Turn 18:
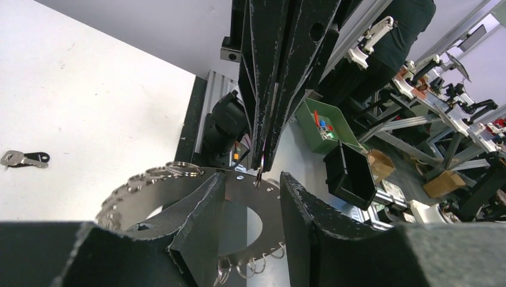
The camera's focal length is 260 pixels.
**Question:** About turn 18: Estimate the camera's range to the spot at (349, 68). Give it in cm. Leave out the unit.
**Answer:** 198.7

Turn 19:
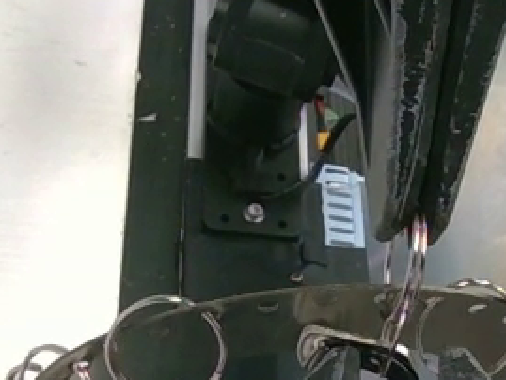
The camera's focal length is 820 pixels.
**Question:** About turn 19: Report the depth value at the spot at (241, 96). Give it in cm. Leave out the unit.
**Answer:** 57.1

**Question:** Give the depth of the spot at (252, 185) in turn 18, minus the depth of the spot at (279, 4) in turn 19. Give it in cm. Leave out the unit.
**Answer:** -34.6

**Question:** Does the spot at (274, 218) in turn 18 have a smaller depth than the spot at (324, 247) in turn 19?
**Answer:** Yes.

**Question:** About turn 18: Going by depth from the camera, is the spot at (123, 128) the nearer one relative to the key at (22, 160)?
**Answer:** No.

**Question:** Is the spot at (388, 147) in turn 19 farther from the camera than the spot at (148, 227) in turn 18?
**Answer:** Yes.

